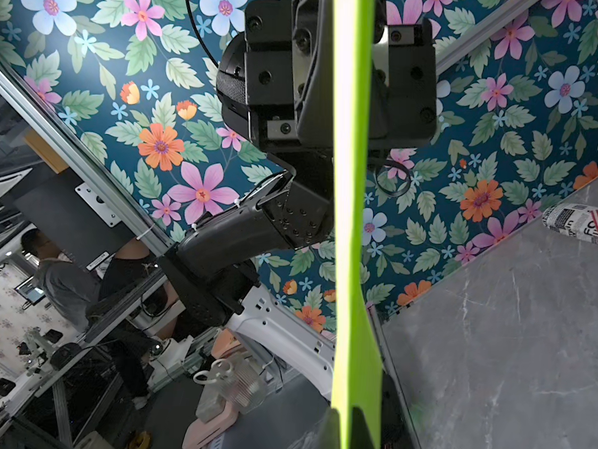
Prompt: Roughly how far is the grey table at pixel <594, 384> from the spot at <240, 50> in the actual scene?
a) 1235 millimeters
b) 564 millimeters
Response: b) 564 millimeters

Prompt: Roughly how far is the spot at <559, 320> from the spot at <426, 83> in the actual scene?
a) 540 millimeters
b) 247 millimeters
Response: a) 540 millimeters

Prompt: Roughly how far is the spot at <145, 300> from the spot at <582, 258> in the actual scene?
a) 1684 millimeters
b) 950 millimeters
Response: b) 950 millimeters

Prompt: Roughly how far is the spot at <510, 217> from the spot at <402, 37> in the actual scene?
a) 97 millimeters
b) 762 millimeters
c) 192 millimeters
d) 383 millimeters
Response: b) 762 millimeters

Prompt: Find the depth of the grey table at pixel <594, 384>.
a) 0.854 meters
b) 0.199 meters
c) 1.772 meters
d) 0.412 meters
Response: d) 0.412 meters

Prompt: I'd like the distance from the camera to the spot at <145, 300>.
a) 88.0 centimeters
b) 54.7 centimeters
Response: a) 88.0 centimeters

